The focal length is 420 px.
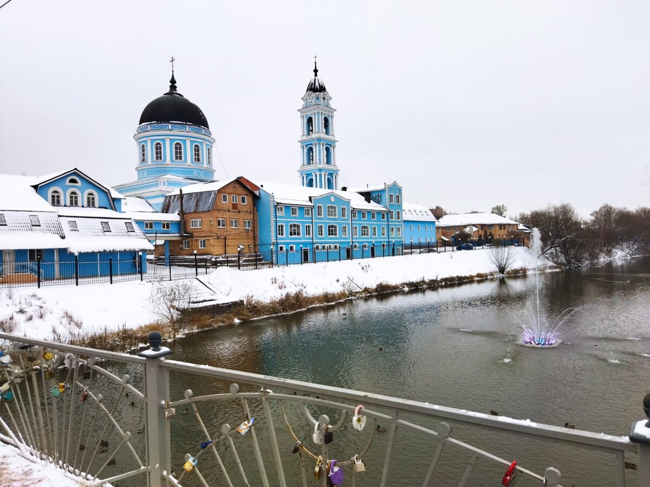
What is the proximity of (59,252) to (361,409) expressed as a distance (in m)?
25.5

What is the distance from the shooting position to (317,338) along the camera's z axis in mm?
17781

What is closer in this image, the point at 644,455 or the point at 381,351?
the point at 644,455

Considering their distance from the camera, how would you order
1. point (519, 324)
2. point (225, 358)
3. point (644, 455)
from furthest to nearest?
point (519, 324) > point (225, 358) > point (644, 455)

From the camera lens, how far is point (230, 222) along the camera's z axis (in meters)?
36.1

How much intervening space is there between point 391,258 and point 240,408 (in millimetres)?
30661

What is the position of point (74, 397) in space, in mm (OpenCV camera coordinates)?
(-2545, 1565, 4270)

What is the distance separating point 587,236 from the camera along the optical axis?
208 ft

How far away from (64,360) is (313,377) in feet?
29.8

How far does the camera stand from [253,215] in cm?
3909

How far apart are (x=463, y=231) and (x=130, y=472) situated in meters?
78.6

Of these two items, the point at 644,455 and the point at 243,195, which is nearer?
the point at 644,455

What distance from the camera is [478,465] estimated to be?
8117 millimetres

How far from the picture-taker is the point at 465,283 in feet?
127

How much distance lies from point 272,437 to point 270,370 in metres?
10.7

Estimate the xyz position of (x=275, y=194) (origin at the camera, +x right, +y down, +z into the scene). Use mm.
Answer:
(-4727, -4727, 40531)

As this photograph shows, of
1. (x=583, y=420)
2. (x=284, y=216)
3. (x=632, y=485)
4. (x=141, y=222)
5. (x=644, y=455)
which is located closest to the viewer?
(x=644, y=455)

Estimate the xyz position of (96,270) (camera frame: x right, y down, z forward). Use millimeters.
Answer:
(-13121, 1572, 24156)

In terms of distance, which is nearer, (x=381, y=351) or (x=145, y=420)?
(x=145, y=420)

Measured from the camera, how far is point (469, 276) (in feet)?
134

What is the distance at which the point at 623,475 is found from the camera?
6.19 ft

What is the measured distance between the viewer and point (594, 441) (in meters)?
1.81

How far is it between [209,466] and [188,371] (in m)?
5.88
